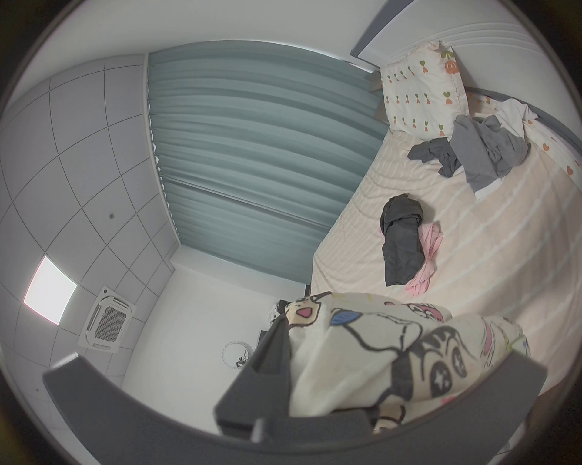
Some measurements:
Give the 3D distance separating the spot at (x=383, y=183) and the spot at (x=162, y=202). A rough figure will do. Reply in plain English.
The straight-line distance between the spot at (x=383, y=183) and the spot at (x=162, y=202) is 301 cm.

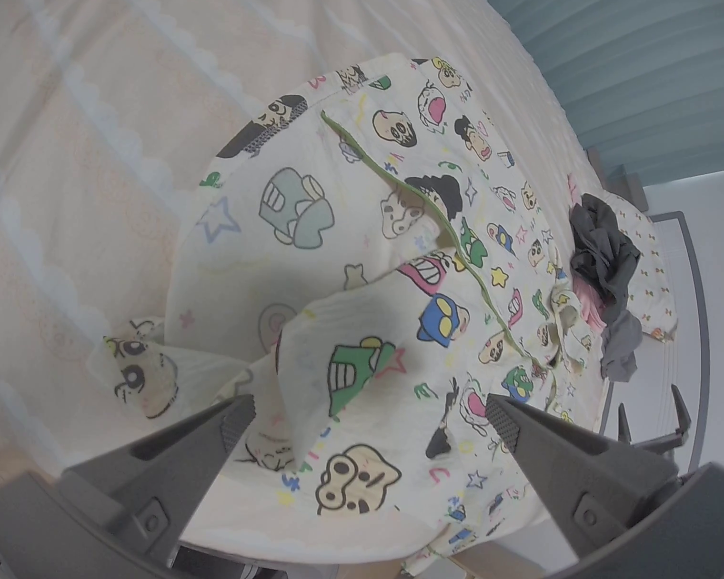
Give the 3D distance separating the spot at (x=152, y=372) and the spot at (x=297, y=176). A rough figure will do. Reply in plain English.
The straight-line distance between the spot at (x=152, y=372) and the spot at (x=297, y=176) is 13 cm.

